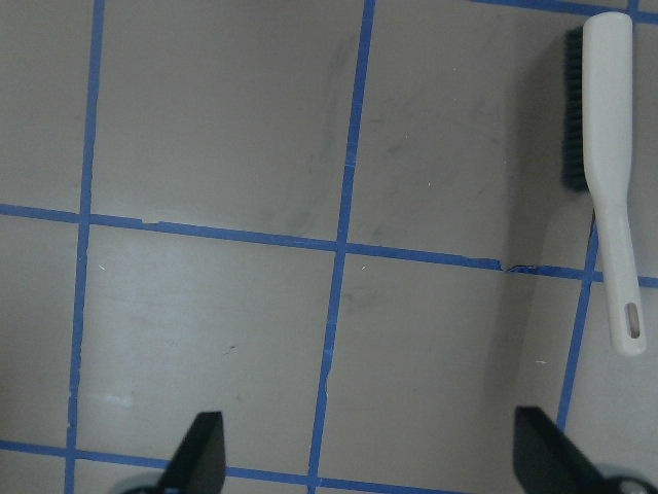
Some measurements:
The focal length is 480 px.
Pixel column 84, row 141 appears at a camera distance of 0.440 m.
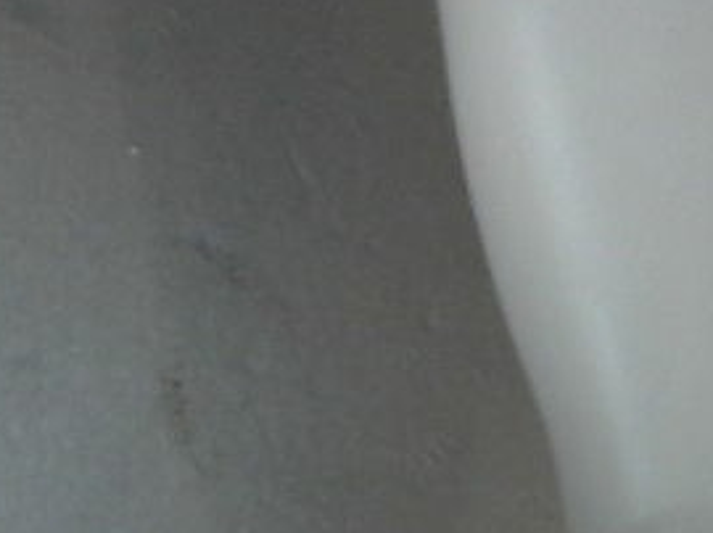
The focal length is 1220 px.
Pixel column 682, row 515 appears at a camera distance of 0.114 m.
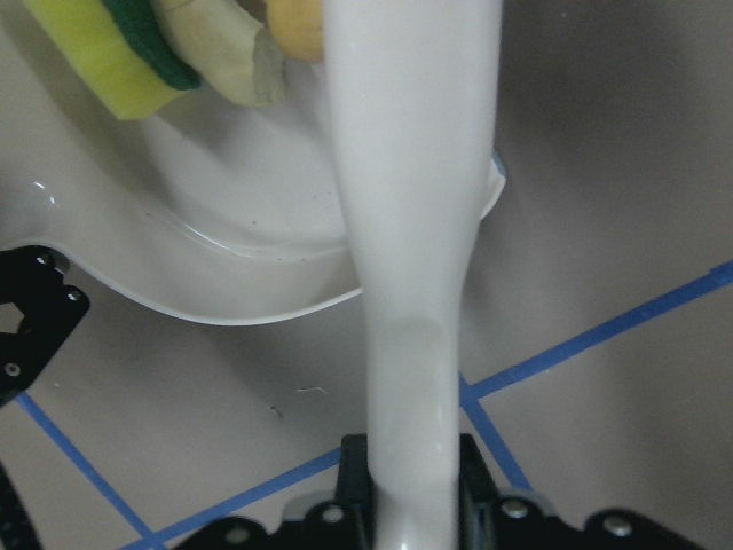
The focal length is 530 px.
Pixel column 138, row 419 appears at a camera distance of 0.322 m.
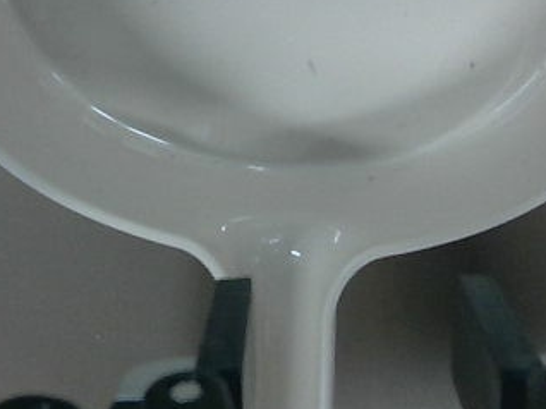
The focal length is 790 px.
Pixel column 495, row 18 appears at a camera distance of 0.231 m.
